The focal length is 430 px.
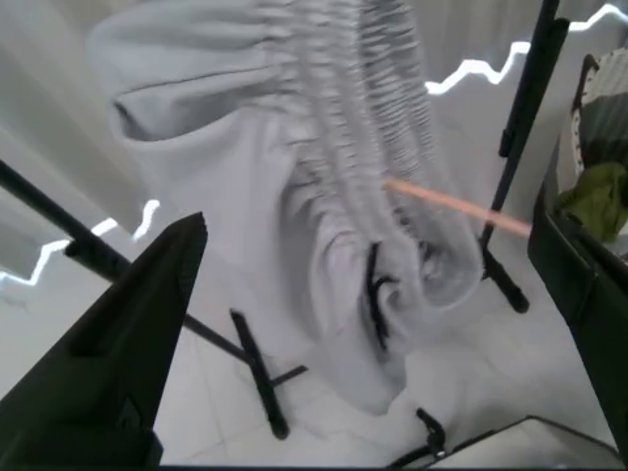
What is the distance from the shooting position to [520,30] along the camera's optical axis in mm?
1450

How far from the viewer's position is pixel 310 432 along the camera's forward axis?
108.7 centimetres

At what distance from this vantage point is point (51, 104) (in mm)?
1127

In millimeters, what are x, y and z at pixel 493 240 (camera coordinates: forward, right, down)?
(1230, 540, 14)

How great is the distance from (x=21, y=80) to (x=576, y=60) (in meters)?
1.758

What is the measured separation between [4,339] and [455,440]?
143.2 cm

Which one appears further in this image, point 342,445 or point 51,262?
point 51,262

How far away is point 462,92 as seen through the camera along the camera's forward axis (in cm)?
153.7

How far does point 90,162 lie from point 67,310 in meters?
0.507

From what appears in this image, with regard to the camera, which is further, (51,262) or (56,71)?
(51,262)

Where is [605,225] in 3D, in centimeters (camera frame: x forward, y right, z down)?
(73.4, 53.1, -1.8)

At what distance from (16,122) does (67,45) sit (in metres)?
0.242

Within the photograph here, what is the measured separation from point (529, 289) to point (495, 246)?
156 millimetres

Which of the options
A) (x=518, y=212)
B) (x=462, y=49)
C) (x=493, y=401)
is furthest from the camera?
(x=462, y=49)

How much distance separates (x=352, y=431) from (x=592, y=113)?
1.028 m

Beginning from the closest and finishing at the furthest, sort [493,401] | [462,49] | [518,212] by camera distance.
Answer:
[493,401] < [518,212] < [462,49]

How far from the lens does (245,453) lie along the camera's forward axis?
109.8cm

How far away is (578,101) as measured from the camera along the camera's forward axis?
0.843 metres

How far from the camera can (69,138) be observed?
1.211m

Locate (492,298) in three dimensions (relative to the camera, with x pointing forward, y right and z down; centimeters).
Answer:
(115.2, 50.3, 17.8)

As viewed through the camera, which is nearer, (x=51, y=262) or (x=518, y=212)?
(x=518, y=212)

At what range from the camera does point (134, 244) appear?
1.491 metres

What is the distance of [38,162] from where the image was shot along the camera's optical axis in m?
1.187
